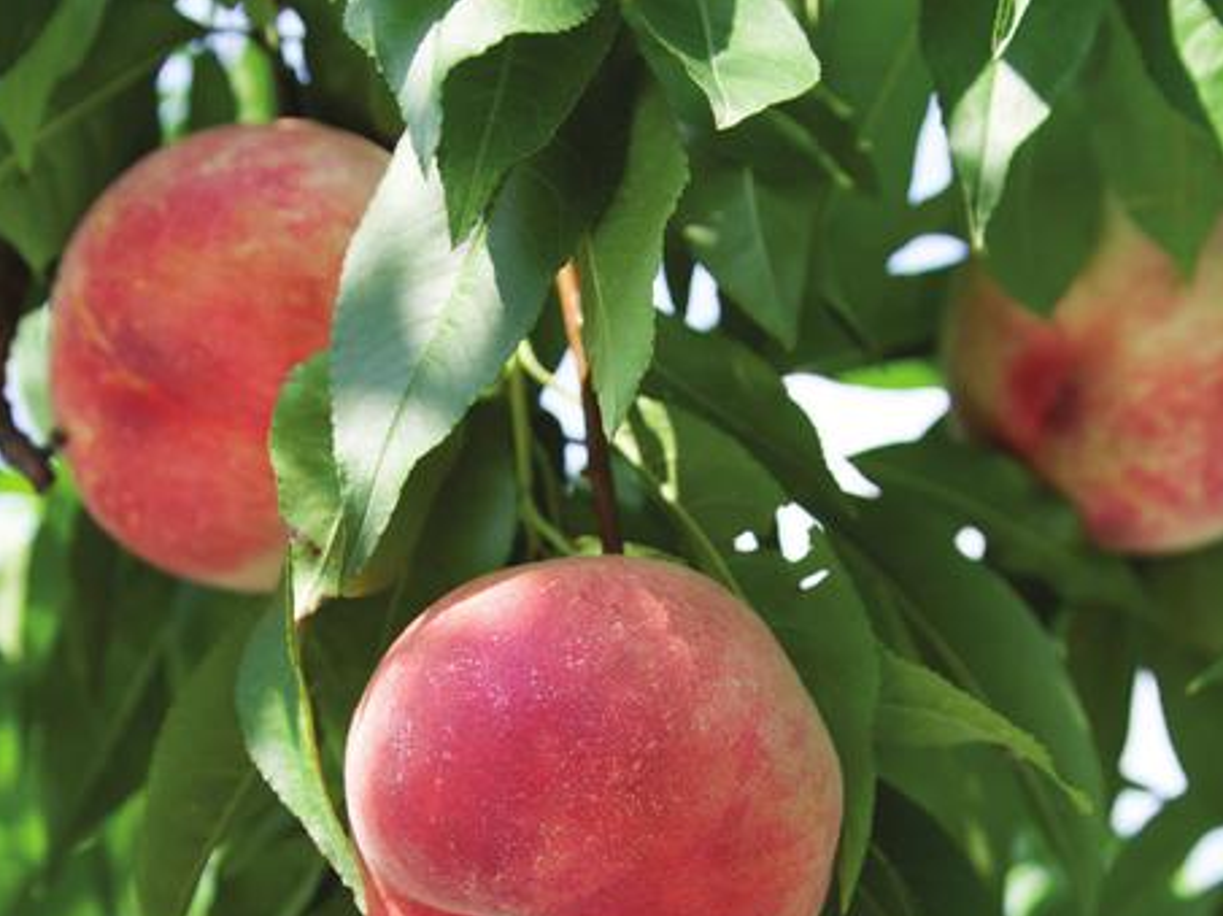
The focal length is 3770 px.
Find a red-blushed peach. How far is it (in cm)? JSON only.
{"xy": [589, 801], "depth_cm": 57.3}
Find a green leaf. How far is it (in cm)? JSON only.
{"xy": [792, 609], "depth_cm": 61.7}
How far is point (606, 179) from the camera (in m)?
0.582
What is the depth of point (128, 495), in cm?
67.3
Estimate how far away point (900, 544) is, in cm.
67.8
